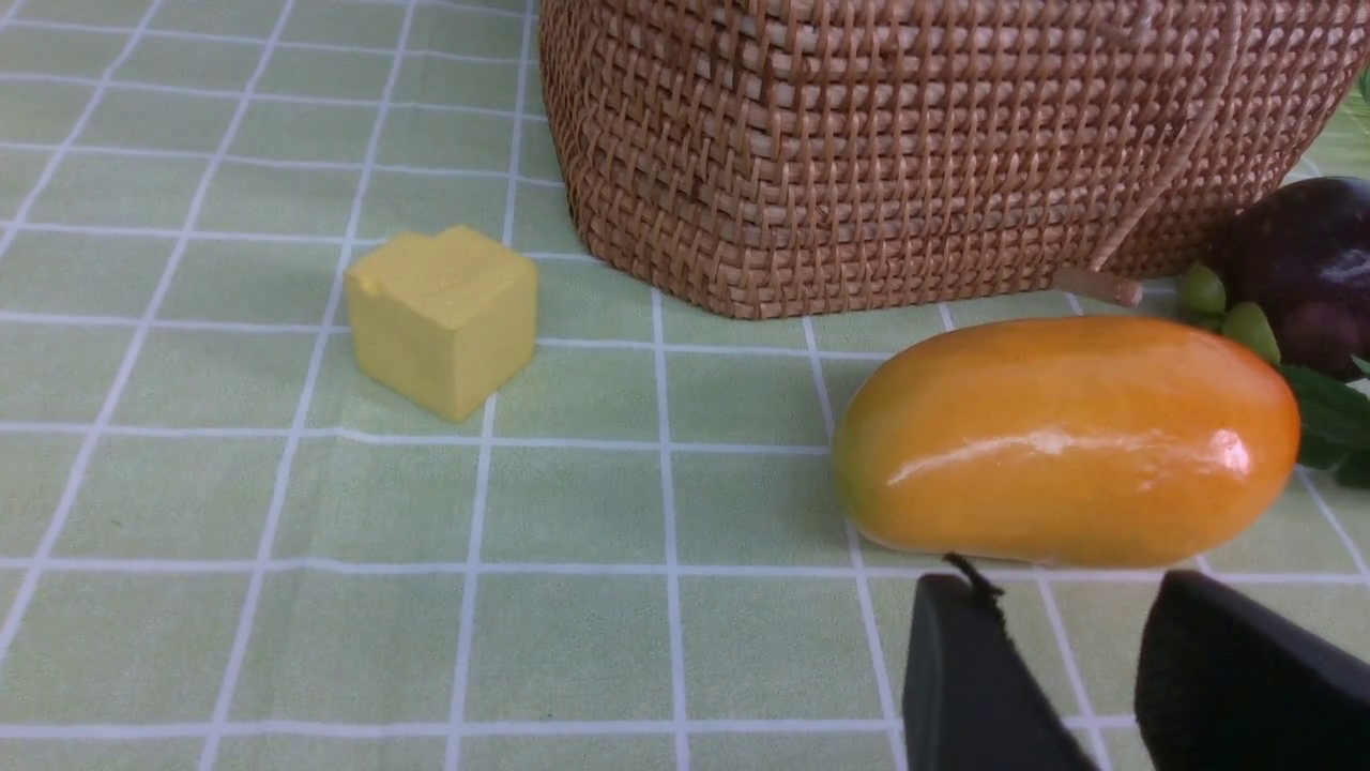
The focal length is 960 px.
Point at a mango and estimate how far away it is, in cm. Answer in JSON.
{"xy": [1077, 440], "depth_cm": 21.2}
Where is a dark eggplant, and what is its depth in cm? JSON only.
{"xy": [1291, 247], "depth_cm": 28.9}
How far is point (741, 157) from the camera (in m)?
0.259
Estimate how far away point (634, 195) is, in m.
0.285
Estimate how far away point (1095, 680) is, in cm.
22.8
